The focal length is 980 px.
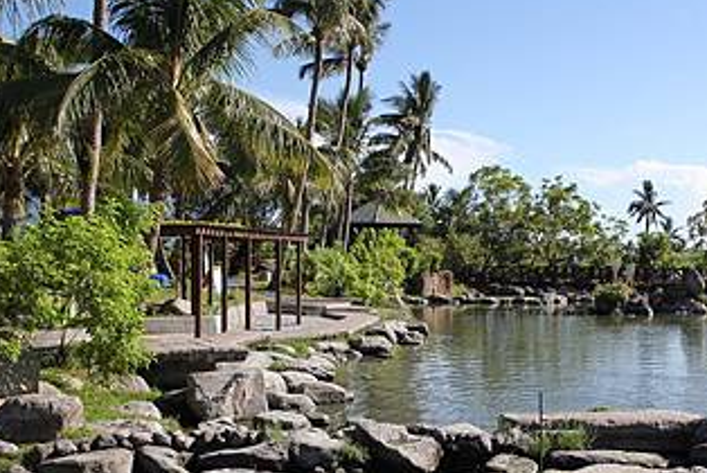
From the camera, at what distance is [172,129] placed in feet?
59.9

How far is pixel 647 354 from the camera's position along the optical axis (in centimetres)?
2311

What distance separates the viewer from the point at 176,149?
59.1 ft

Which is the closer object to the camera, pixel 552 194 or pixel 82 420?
pixel 82 420

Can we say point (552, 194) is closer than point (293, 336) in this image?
No

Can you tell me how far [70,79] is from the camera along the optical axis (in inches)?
664

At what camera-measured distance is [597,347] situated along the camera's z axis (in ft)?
81.8

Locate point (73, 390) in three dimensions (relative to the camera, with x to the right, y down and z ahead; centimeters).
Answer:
(-335, 188, 1230)

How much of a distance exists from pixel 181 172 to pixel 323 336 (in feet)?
16.7

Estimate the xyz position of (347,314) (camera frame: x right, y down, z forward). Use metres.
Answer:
(-0.13, 2.14, 27.05)

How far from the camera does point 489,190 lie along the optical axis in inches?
2093

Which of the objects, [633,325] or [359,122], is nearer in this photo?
[633,325]

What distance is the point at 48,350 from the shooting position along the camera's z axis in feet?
44.4

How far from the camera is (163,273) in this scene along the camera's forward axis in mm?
29299

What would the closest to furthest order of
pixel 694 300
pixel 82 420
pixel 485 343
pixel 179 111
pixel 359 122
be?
1. pixel 82 420
2. pixel 179 111
3. pixel 485 343
4. pixel 694 300
5. pixel 359 122

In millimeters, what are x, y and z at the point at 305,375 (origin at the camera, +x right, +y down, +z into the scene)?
(-743, 2180, 15518)

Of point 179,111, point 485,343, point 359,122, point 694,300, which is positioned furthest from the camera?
point 359,122

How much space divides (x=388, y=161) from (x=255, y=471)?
4236 cm

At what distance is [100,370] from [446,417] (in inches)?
183

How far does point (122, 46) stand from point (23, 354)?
310 inches

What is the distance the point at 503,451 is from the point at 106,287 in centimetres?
512

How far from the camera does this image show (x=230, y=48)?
752 inches

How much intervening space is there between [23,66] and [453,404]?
32.5 feet
